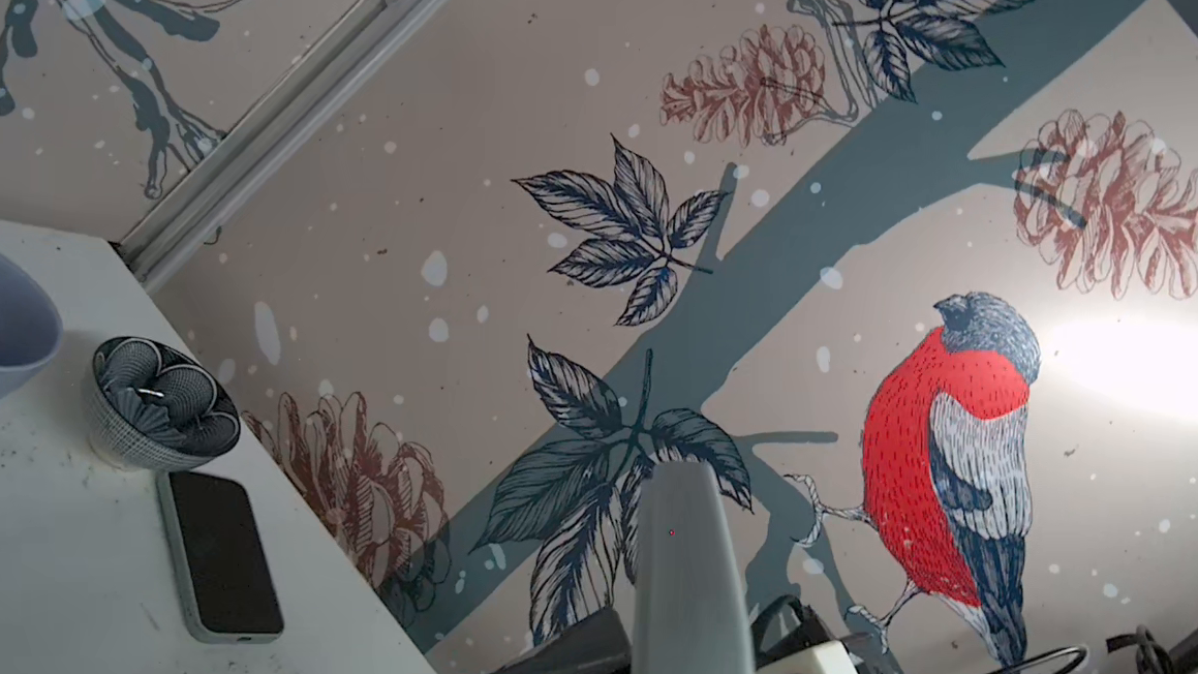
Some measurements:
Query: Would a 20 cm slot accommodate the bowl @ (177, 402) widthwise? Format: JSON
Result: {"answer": true}
